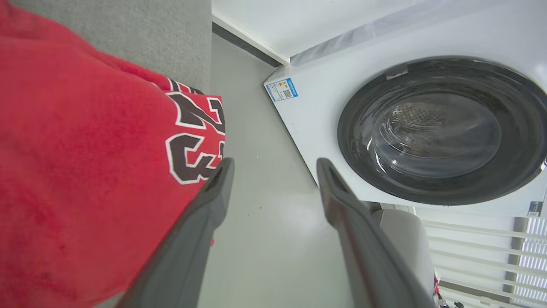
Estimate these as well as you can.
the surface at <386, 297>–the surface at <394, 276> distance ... 7 mm.
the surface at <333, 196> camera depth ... 84 mm.
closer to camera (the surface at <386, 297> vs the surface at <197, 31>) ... The surface at <386, 297>.
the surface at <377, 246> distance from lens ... 65 mm.
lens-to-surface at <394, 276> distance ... 57 mm.
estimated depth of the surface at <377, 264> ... 61 mm.
